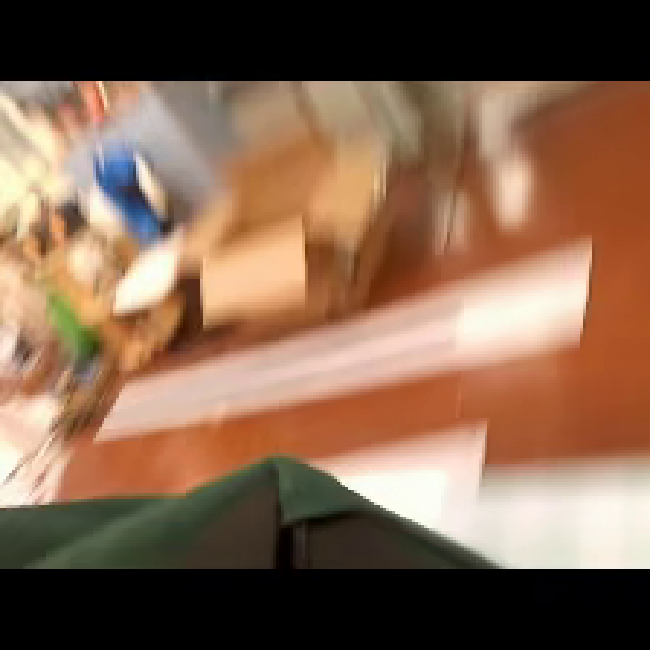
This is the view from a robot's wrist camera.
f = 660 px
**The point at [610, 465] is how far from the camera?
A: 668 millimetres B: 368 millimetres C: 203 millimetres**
A

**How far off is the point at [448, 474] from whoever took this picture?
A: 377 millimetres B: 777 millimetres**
B

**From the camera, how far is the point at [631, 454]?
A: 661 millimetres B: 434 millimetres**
A

